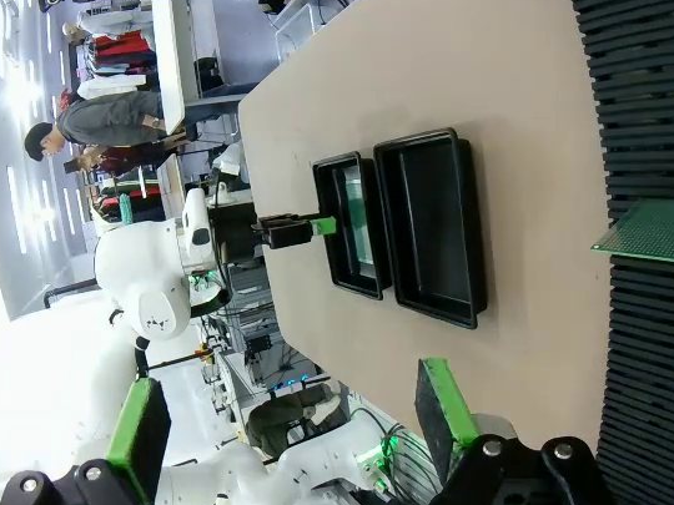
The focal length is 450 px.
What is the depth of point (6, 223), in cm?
375.6
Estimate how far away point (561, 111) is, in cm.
29.3
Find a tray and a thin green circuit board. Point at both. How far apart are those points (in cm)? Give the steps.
Tray: at (426, 170), depth ≈ 46.0 cm
Thin green circuit board: at (662, 228), depth ≈ 19.1 cm
Difference across the image ≈ 10.3 cm
Depth difference = 46.0 − 19.1 = 26.9 cm
Distance = √(difference across the image² + depth difference²) = √(10.3² + 26.9²) = 28.8 cm
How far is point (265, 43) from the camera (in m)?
2.87
